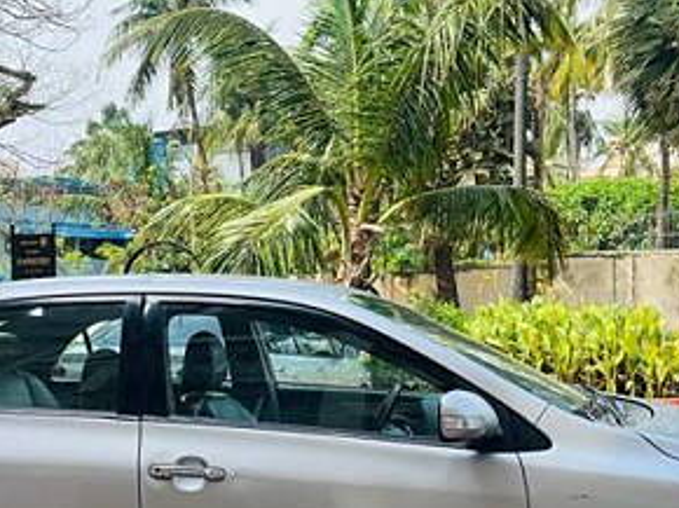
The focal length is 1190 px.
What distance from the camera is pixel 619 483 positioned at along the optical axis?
3526 mm

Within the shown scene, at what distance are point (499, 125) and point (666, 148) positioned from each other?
4.07 m

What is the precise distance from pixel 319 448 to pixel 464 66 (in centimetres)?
846

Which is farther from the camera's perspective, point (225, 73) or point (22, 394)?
point (225, 73)

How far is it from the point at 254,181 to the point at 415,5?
2.56m

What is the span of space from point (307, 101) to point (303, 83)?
20 cm

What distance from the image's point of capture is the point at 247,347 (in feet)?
13.1

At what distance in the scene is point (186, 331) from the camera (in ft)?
13.0

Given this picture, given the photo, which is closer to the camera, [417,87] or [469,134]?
[417,87]

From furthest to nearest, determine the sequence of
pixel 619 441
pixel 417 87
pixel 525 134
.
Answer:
pixel 525 134, pixel 417 87, pixel 619 441

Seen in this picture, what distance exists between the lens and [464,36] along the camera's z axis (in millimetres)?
11575

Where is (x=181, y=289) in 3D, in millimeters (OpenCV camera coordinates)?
(-540, 120, 4054)

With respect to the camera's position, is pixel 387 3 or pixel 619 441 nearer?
pixel 619 441

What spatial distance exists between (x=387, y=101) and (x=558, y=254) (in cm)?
253

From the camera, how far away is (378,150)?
39.4 ft

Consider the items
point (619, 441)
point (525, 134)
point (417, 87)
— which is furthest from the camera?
point (525, 134)

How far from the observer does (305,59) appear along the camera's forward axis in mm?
12648

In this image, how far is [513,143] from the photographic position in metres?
24.6

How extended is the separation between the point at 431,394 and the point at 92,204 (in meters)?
36.6

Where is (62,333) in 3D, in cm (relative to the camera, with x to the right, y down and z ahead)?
(-96, 27, 408)

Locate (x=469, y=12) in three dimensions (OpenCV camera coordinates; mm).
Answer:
(1222, -2262, 11590)

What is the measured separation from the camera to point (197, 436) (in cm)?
376

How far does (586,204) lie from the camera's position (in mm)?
31289
